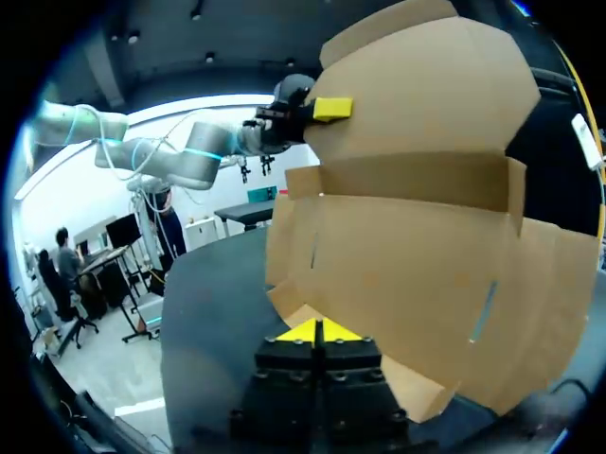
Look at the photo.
measured depth of point x=163, y=288 (cm) ... 117.0
foreground pick, point x=403, y=200 vs point x=450, y=253 ... point x=450, y=253
distance from camera to point x=368, y=246 (cm) ... 17.8
point x=450, y=253 to point x=163, y=288 dist (cm) ... 169.5
point x=311, y=124 distance from point x=423, y=165 (cm) ... 16.4
camera range to point x=311, y=124 (cm) ... 22.5
Distance (point x=368, y=246, point x=249, y=112) (cm) ... 367.2
range to point x=423, y=165 (cm) ... 12.4
